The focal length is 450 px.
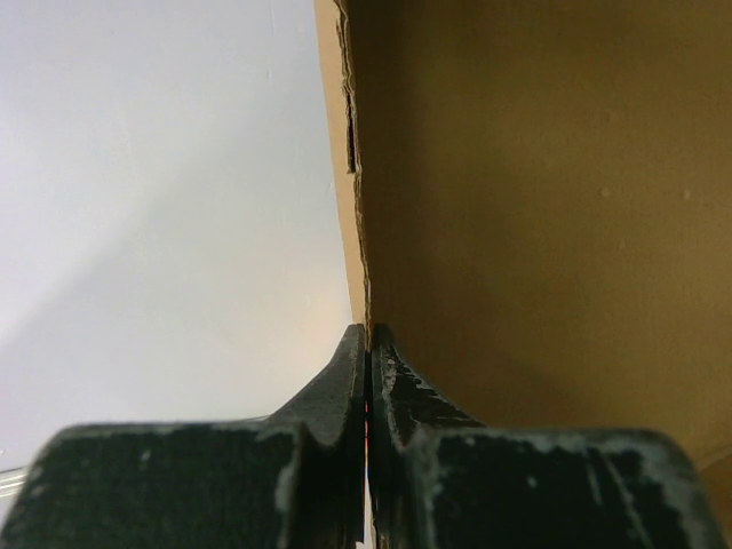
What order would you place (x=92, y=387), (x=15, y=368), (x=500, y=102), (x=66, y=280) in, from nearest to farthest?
(x=500, y=102) → (x=66, y=280) → (x=15, y=368) → (x=92, y=387)

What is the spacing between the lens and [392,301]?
0.170 meters

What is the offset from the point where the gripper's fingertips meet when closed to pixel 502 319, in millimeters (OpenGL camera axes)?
(55, 1, -31)

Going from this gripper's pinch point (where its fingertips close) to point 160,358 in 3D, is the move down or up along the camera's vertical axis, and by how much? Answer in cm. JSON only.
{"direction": "down", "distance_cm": 11.0}

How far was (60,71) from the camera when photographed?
1.513 ft

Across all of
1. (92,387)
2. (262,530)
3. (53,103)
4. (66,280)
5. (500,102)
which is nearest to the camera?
(262,530)

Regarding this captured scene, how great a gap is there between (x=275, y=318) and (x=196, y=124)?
12.15 inches

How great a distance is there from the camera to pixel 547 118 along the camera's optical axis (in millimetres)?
168

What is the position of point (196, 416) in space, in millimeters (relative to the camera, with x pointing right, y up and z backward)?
(-303, -245, -759)

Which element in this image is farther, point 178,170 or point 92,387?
point 92,387

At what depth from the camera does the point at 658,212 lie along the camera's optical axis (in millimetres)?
182

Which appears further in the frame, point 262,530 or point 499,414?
point 499,414

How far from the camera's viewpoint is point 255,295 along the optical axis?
0.668 meters

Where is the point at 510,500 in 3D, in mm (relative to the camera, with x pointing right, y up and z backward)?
(9, -16, -30)

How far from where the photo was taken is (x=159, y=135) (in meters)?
0.519

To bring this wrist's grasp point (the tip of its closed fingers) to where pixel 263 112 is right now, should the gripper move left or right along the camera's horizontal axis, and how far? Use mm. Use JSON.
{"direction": "left", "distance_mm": 130}

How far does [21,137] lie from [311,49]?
33.3 centimetres

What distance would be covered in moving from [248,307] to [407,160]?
1.821 ft

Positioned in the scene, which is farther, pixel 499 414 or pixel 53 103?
pixel 53 103

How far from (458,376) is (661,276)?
9.8 centimetres

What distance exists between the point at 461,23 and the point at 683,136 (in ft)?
0.334

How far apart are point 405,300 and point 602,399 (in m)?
0.101

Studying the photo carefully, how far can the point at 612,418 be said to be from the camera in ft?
0.646

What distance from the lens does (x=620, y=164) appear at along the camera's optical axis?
0.175 metres

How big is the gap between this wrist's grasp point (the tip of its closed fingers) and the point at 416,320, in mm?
31

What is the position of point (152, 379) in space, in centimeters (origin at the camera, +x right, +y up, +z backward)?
(-34.4, -16.5, -69.2)

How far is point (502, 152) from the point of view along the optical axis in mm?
169
